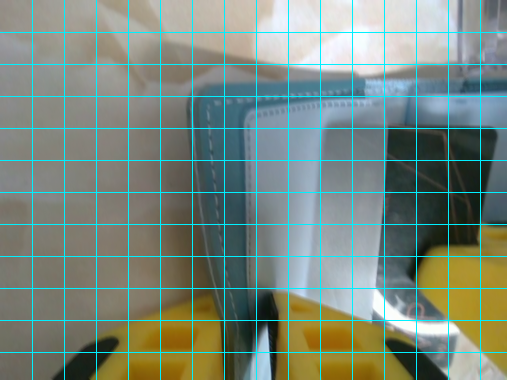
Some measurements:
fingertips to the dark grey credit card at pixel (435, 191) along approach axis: 19 millimetres
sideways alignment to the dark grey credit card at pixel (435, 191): 58 millimetres to the right
